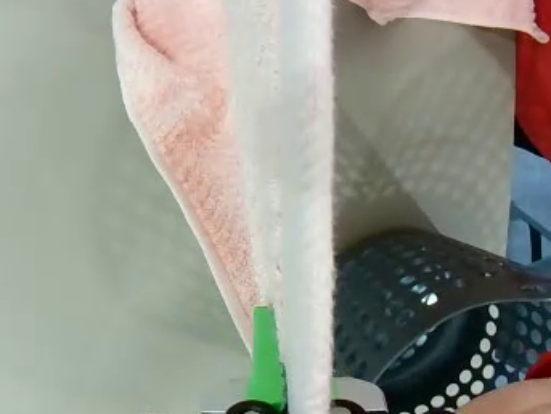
- the spot at (x=113, y=175) camera depth (millimetres): 471
- the spot at (x=140, y=376) distance from the spot at (x=98, y=60) (millimetres): 294
- measured depth of the spot at (x=140, y=376) (millimetres): 529
- distance camera to the spot at (x=529, y=199) (millimetres): 1685
- far object the spot at (x=98, y=60) vs the spot at (x=352, y=154): spot at (x=352, y=154)
- dist the spot at (x=529, y=199) to the spot at (x=352, y=154) (millimetres): 1369
- sensor-to-spot at (x=448, y=34) distance (millimetres): 511
- the spot at (x=45, y=268) depth estimate (millimetres): 477
